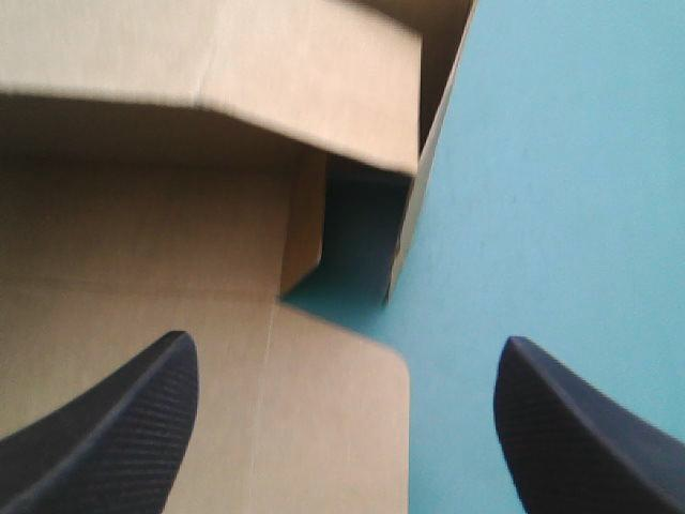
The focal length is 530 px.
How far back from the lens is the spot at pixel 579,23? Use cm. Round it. 46 centimetres.
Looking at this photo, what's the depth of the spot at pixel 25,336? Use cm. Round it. 36 centimetres.
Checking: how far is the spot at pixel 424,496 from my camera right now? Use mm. 328 millimetres.
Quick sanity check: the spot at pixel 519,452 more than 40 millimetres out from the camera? Yes.
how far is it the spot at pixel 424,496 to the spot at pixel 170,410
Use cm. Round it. 27 centimetres.
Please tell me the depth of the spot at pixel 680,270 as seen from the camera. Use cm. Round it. 38 centimetres.
